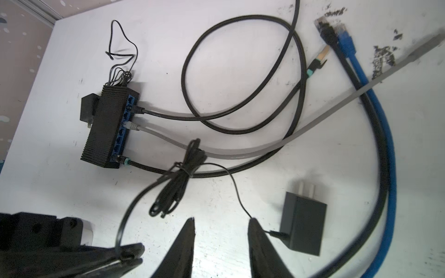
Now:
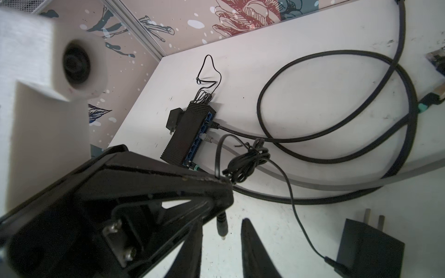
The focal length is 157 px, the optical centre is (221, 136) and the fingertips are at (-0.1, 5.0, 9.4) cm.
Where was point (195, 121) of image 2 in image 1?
[114, 109]
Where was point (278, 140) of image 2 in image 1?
[205, 118]
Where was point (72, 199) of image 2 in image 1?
out of view
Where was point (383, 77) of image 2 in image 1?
[284, 44]
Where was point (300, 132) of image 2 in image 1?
[223, 106]
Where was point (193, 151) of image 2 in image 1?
[121, 143]
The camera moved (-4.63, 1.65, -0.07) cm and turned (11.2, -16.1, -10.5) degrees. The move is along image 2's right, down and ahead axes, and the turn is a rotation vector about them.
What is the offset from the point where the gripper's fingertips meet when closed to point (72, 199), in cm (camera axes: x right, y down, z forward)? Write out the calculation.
Same point in image 1: out of view, so can't triangulate
Estimated depth ≈ 7.5 cm
Right of the camera ≈ -7.2 cm
Down from the camera ≈ 2.8 cm
From the fingertips = (right, down, depth) - fingertips = (-7.2, 2.8, 7.5) - (-0.1, 5.0, 9.4) = (-7.1, -2.2, -1.9) cm
Would the fingertips close on that exact spot? no
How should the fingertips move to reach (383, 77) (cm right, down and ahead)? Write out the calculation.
Same point in image 1: (284, 44)
Lens distortion: small, but non-square pixels can throw off triangulation
Estimated depth ≈ 20.1 cm
Right of the camera ≈ 20.9 cm
Down from the camera ≈ -7.1 cm
From the fingertips = (right, down, depth) - fingertips = (20.9, -7.1, 20.1) - (-0.1, 5.0, 9.4) = (21.0, -12.1, 10.7) cm
Would the fingertips close on that exact spot? no
